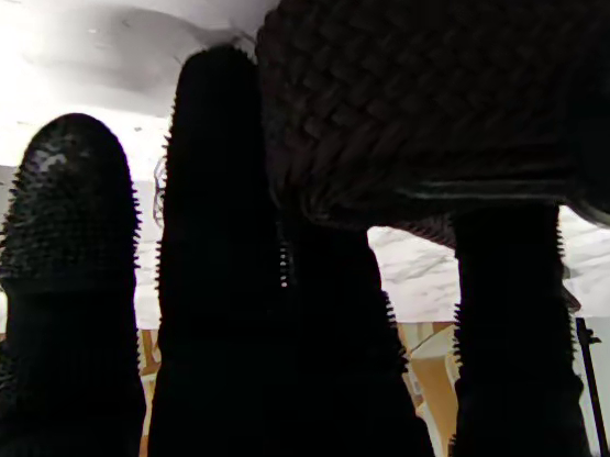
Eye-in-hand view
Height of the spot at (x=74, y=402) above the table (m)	0.062
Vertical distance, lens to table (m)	0.065
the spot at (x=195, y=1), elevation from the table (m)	0.000
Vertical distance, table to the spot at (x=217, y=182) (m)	0.033
